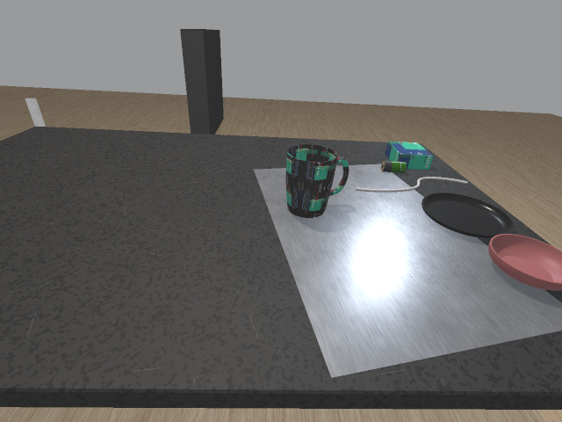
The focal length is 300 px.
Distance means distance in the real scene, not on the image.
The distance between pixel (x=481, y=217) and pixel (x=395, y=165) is 21.0 cm.
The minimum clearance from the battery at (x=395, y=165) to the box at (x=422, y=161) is 1.3 cm.
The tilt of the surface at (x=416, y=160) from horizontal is 90°.
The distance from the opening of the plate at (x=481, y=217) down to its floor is 1.1 cm.
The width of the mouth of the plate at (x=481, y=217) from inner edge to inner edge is 14.1 cm.
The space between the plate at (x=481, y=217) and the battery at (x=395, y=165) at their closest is 11.5 cm.
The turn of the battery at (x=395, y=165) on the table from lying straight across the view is 5°.
